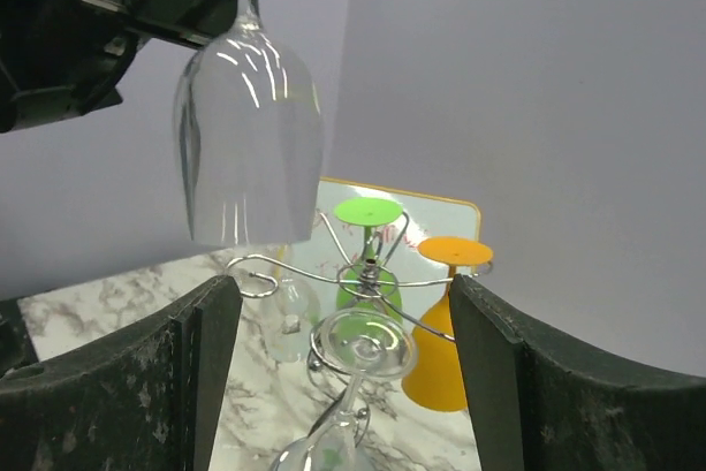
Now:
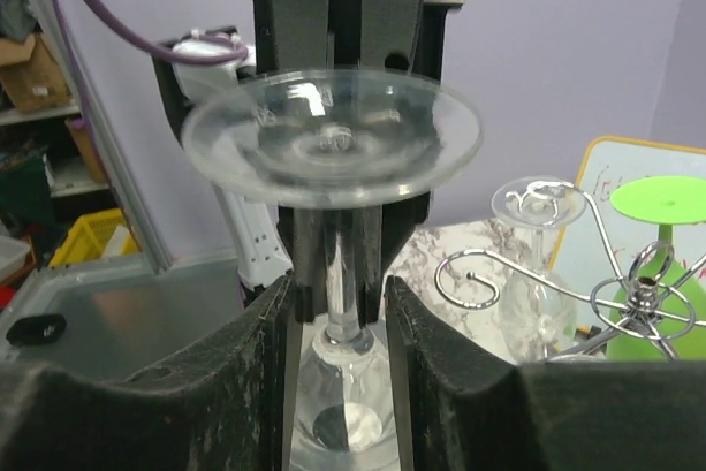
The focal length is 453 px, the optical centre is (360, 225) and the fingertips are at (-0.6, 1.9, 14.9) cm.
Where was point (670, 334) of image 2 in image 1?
[386, 293]
